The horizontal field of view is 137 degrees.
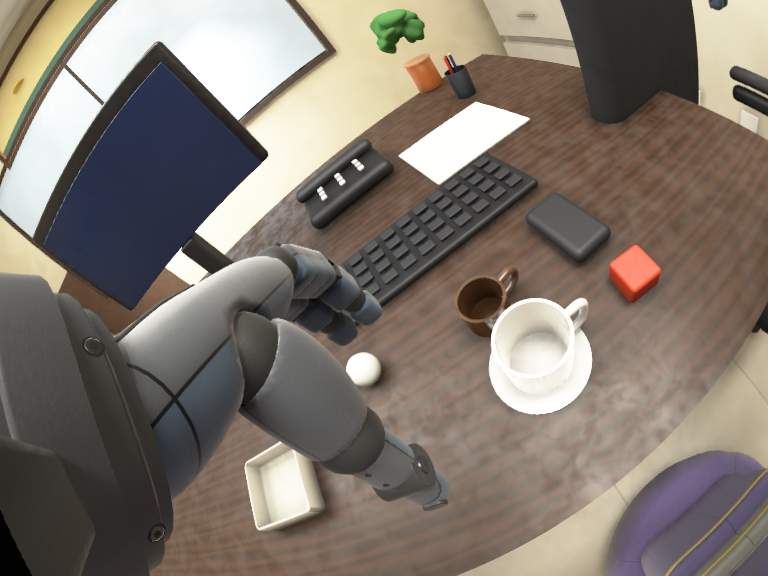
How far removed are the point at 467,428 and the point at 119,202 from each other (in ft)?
2.678

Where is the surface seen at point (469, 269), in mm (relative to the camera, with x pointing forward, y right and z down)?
(499, 137, -30)

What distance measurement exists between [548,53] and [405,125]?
4.289 ft

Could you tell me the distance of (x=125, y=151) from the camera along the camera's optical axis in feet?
1.581

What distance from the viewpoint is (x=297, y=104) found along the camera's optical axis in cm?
172.5

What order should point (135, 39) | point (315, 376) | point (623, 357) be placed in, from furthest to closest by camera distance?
point (135, 39), point (623, 357), point (315, 376)

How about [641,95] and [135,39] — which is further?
[135,39]

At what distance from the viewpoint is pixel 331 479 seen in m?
0.421

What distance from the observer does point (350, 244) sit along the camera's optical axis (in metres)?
0.707

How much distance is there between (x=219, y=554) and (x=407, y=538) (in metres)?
0.432

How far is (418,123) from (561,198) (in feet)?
1.929

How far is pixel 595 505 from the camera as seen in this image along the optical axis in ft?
2.203

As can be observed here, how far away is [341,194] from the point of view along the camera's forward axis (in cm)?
76.9

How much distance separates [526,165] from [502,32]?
1767 mm

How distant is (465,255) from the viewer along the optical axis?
51.9cm

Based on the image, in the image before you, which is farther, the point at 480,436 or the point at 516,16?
the point at 516,16

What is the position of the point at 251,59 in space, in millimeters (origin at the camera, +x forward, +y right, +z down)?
(1428, -773, -1334)

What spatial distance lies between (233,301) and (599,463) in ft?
1.249

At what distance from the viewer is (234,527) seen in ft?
1.468

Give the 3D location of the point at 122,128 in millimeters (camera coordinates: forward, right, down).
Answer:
(450, -543, -331)

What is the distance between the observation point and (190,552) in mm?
455

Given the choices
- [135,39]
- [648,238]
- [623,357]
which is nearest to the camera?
[623,357]

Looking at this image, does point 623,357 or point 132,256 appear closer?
point 623,357
